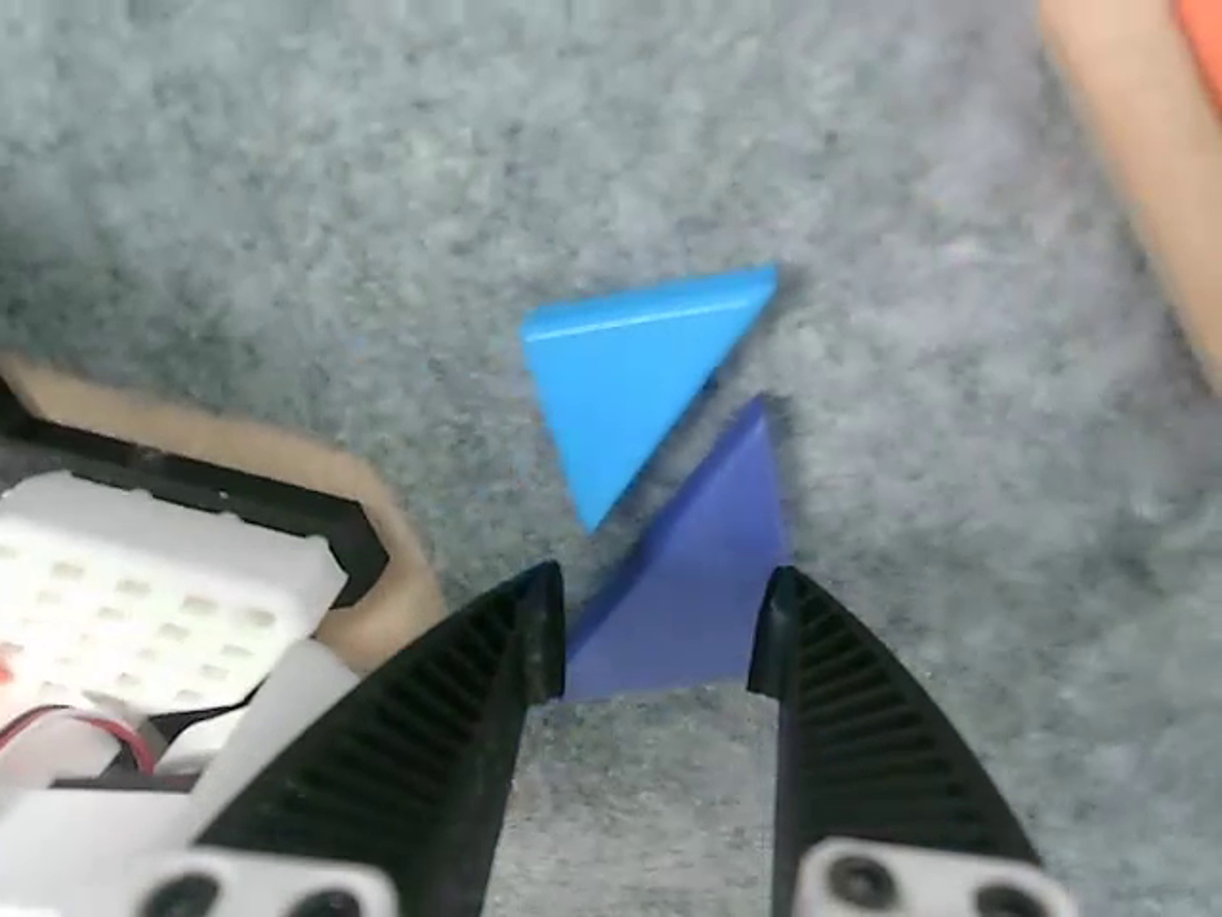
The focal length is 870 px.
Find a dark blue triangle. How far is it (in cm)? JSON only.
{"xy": [697, 554], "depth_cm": 13.8}
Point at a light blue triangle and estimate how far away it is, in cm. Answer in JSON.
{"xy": [631, 373], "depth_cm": 11.9}
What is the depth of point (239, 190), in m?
0.120
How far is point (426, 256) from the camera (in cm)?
11.8
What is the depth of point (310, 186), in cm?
11.8
